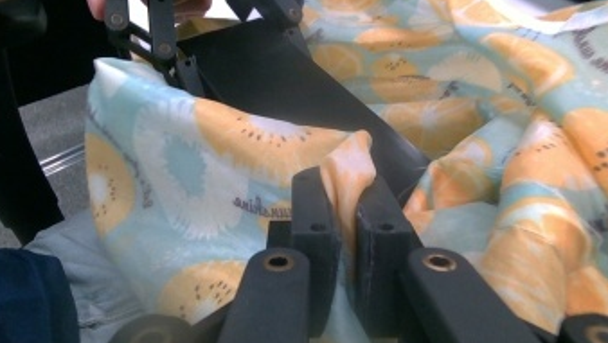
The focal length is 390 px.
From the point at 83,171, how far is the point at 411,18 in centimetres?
137.9

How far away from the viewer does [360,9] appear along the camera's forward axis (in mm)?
231

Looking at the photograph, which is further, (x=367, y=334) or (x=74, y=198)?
(x=74, y=198)

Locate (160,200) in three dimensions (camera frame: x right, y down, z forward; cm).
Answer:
(-5.2, 1.1, 14.3)

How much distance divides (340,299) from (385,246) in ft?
0.06

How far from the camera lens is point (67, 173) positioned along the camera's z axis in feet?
4.36

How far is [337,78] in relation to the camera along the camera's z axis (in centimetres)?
22.2

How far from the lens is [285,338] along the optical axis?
0.05 m

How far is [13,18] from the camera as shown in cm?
34.4

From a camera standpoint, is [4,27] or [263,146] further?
[4,27]

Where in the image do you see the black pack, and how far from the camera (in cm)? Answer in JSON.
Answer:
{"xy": [297, 76], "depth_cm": 19.6}

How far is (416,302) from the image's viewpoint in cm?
6.7

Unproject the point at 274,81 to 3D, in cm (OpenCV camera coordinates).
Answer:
(-1.5, -4.4, 19.4)

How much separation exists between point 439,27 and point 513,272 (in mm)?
156

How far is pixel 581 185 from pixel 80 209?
1.36 metres

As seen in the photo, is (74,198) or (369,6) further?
(74,198)

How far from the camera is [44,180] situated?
46.8 cm

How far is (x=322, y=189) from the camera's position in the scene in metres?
0.09
